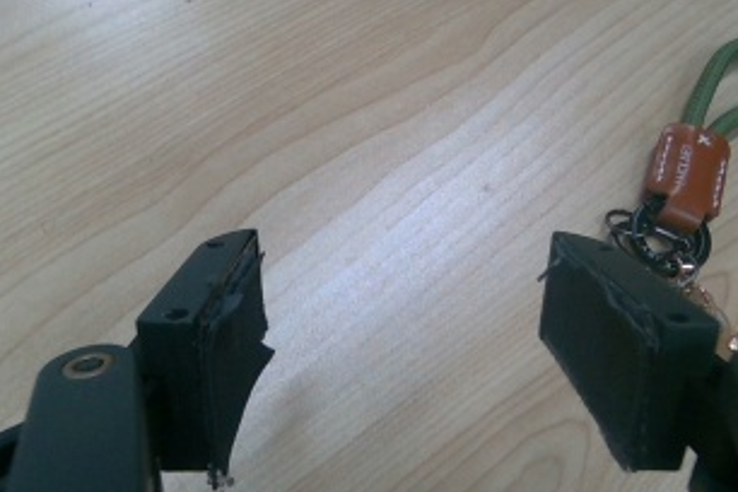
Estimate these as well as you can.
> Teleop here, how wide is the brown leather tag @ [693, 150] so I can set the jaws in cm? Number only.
2.4
